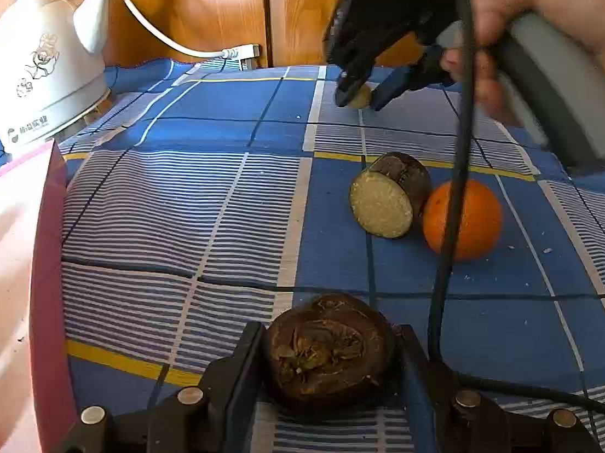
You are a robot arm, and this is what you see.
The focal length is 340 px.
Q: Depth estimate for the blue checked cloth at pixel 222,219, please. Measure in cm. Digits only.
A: 16.9
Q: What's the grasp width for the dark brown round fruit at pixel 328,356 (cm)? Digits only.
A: 4.1
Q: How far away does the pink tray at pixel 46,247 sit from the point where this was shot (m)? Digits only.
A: 0.121
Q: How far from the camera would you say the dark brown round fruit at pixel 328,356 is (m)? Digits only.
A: 0.099
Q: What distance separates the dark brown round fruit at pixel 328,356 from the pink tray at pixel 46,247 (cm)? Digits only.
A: 14.2
